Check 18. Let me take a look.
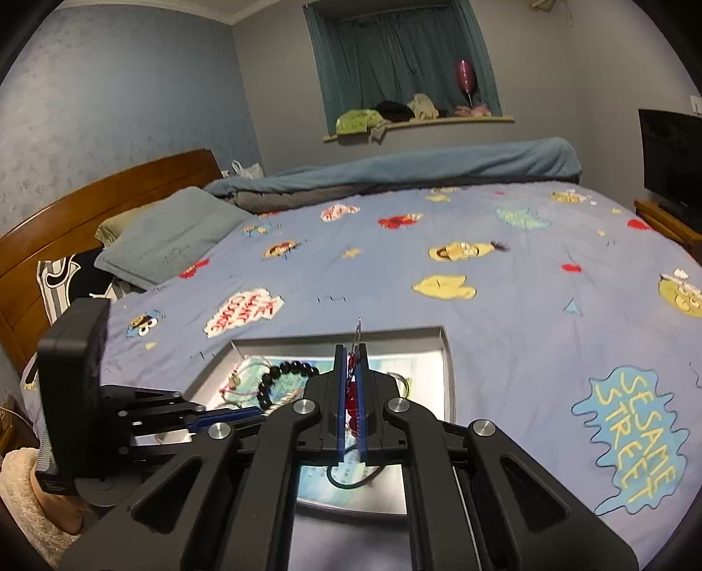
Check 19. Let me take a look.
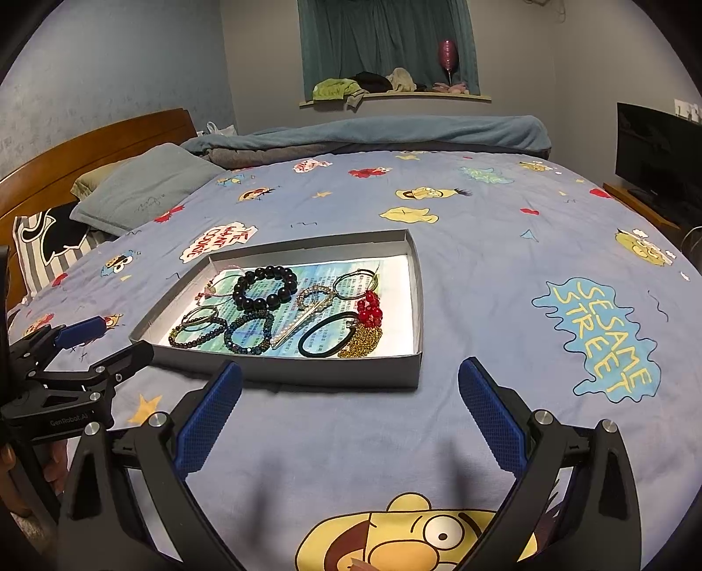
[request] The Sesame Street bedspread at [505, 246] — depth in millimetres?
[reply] 311 millimeters.
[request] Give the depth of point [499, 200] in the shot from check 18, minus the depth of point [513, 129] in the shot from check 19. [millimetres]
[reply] -144 millimeters.
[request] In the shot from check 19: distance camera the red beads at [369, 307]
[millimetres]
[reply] 250 millimeters.
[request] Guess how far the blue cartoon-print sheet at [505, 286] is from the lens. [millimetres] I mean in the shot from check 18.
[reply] 350 millimeters.
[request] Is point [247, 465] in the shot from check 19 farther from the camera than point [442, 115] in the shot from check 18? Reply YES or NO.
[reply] NO.
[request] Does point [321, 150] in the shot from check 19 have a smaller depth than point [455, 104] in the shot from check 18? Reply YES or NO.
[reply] YES.
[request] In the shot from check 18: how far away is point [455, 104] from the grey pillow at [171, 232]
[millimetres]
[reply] 2659 millimeters.
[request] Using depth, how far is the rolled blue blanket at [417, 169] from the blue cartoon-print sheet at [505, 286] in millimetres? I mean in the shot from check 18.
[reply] 830 millimeters.
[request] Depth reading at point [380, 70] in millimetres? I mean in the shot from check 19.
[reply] 2016 millimeters.
